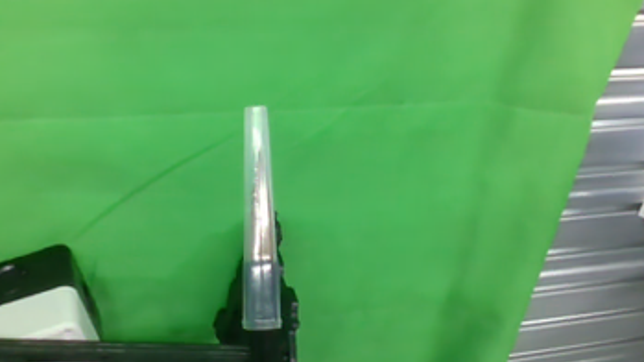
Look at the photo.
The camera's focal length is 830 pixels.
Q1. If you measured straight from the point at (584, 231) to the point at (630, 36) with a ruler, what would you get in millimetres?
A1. 167mm

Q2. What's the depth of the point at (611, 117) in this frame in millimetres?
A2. 575mm

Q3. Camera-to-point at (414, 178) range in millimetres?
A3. 547mm

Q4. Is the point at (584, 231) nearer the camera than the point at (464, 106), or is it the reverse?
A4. the point at (464, 106)

